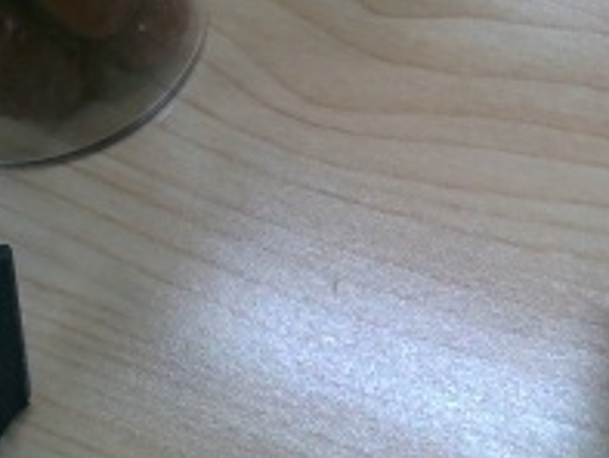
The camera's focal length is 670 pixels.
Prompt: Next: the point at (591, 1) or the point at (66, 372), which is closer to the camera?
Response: the point at (66, 372)

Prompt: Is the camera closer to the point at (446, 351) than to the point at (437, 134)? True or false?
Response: true

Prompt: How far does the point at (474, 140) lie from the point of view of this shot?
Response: 5.3 inches

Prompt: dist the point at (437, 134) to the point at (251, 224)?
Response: 1.6 inches

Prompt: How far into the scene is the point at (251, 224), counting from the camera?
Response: 4.9 inches

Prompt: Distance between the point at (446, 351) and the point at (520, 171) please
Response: 1.6 inches

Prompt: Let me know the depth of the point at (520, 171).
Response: 5.1 inches

